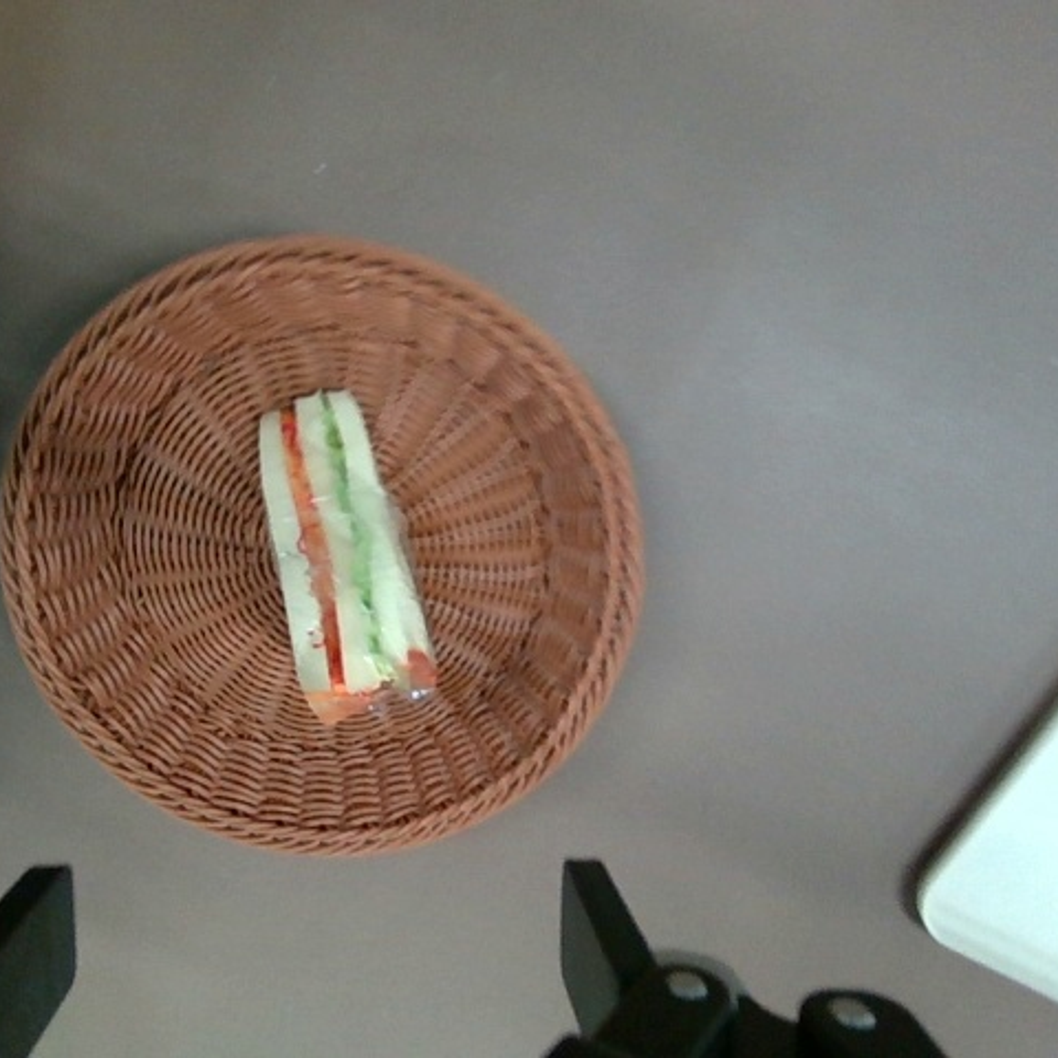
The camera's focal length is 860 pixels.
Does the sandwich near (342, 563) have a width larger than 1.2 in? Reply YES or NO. YES
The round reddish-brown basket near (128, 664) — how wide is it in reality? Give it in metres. 0.296
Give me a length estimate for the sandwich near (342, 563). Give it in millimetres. 145
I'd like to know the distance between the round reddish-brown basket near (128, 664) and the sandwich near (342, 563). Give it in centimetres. 13.1
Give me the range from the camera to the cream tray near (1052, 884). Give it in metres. 0.490
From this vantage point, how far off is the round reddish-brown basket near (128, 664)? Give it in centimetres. 42.3
